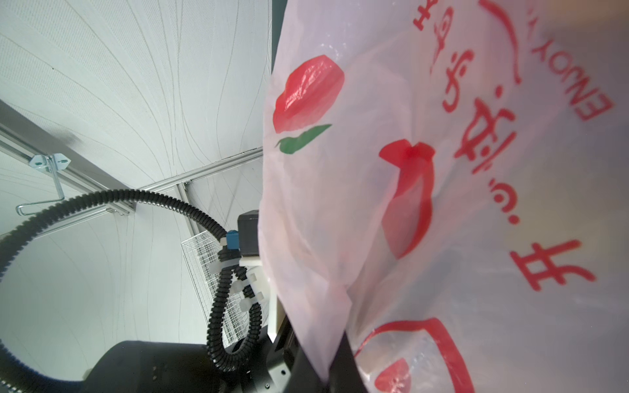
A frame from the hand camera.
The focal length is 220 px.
[request] For the log: distance between the spot at (84, 41) and the spot at (74, 278) (cm)? No need to be exact.
[reply] 70 cm.
[request] For the log: distance between the spot at (181, 102) and the spot at (253, 47) (cm)? No need to be exact.
[reply] 24 cm.
[request] For the log: distance between the spot at (77, 230) and the spot at (187, 191) (cm)? No need to be exact.
[reply] 36 cm.
[request] Work out how far the spot at (183, 186) is from the camera's viewpoint. Measure in cm. No need to be exact.
[reply] 86 cm.
[request] The spot at (74, 278) — depth (cm)? No need to be exact.
[reply] 71 cm.
[request] Quick one: depth of the spot at (84, 41) (cm)? No need to be exact.
[reply] 39 cm.
[request] The spot at (77, 230) is how far from the camera (cm)? No need to be exact.
[reply] 75 cm.
[request] camera to the spot at (181, 102) distance pls
Measure in cm. No need to be exact.
[reply] 60 cm.
